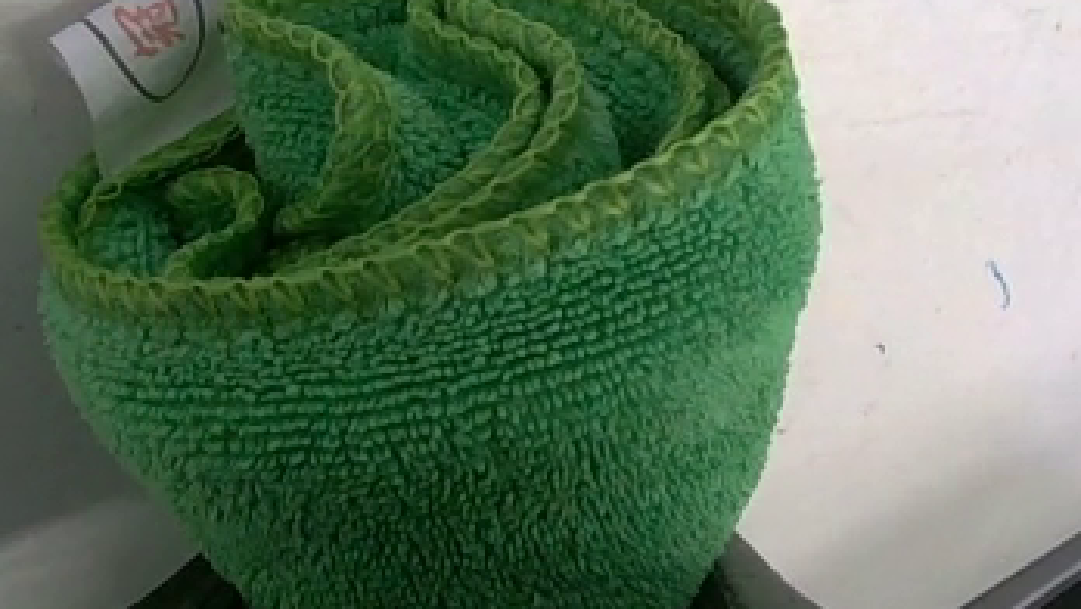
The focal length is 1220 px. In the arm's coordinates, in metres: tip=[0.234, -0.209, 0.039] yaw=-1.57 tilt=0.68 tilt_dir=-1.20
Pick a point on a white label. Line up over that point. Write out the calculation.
White label: at (144, 60)
Spot straight below the gripper: (358, 377)
Error right in the picture ≈ -0.021 m
Error up in the picture ≈ 0.053 m
Picture right, in the arm's axes = (cos(yaw), sin(yaw)) = (cos(-1.57), sin(-1.57)) = (0.001, -1.000)
Picture up, in the arm's axes = (-sin(yaw), cos(yaw)) = (1.000, 0.001)
Move = error right × picture right + error up × picture up = -0.021 × (0.001, -1.000) + 0.053 × (1.000, 0.001) = (0.053, 0.021) m
Goal = tip + move = (0.234, -0.209) + (0.053, 0.021) = (0.287, -0.188) m
Length of the move = √(0.053² + 0.021²) = 0.057 m
Lined up to begin with (within 0.02 m)? 0.057 ≥ 0.02, so no
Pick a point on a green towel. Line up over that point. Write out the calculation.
Green towel: at (433, 327)
Spot straight below the gripper: (358, 377)
Error right in the picture ≈ -0.025 m, ignoring height (the point only appears right of the landing spot because of the viewpoint)
Error up in the picture ≈ 0.057 m
Picture right, in the arm's axes = (cos(yaw), sin(yaw)) = (cos(-1.57), sin(-1.57)) = (0.001, -1.000)
Picture up, in the arm's axes = (-sin(yaw), cos(yaw)) = (1.000, 0.001)
Move = error right × picture right + error up × picture up = -0.025 × (0.001, -1.000) + 0.057 × (1.000, 0.001) = (0.057, 0.025) m
Goal = tip + move = (0.234, -0.209) + (0.057, 0.025) = (0.291, -0.184) m
Length of the move = √(0.057² + 0.025²) = 0.062 m
Lined up to begin with (within 0.02 m)? 0.062 ≥ 0.02, so no
